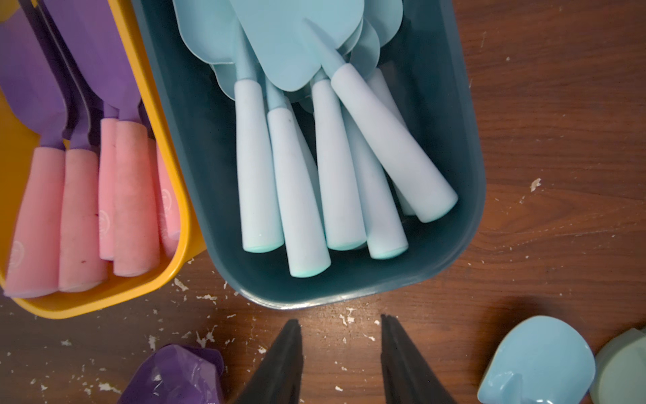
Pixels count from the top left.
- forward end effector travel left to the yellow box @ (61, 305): 0.05 metres.
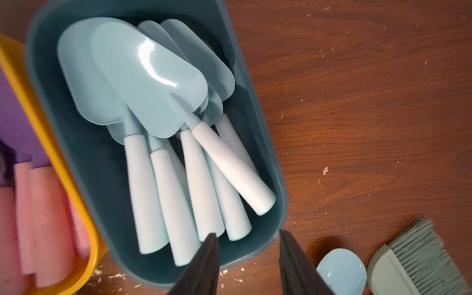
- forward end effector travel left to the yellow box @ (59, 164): 0.06 metres.
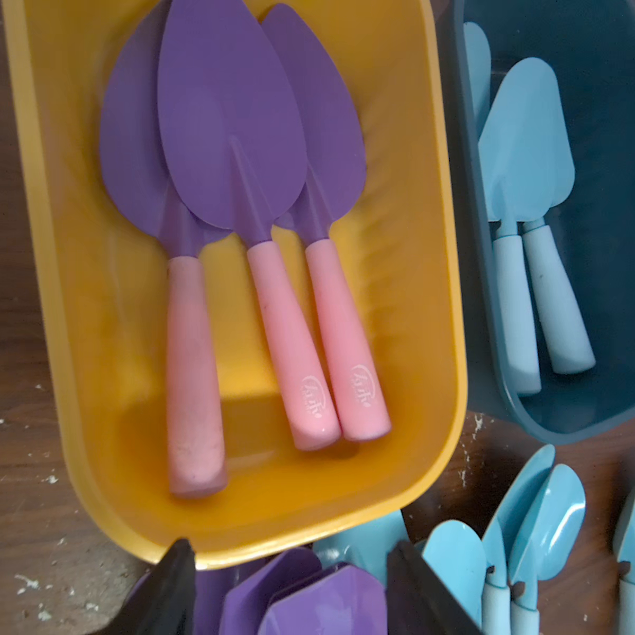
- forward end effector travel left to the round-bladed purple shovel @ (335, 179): 0.15 metres.
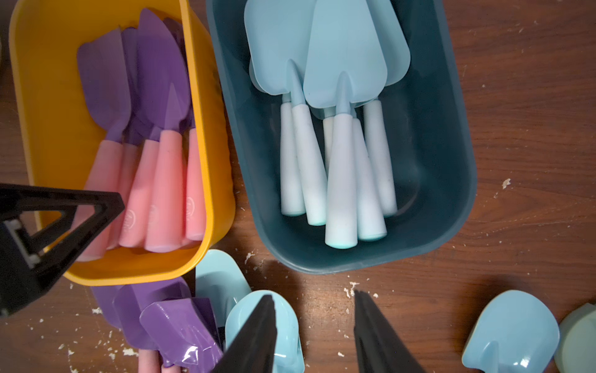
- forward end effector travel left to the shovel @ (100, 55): 0.19 metres.
